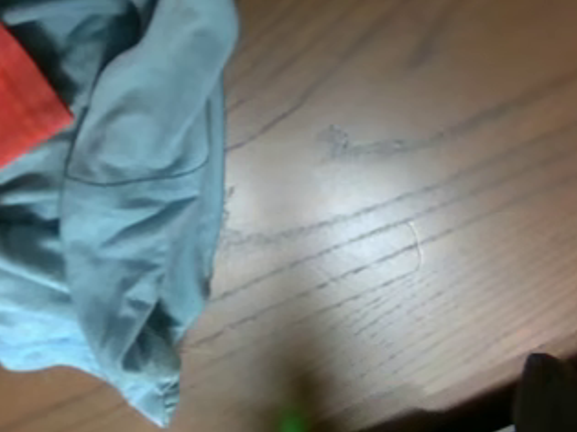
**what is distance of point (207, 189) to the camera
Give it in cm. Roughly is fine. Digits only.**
27

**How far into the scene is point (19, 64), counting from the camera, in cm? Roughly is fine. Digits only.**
23

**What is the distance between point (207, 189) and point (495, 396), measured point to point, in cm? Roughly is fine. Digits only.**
22

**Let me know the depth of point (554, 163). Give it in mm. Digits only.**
290

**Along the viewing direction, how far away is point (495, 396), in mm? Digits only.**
368

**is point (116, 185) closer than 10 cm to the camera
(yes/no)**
no

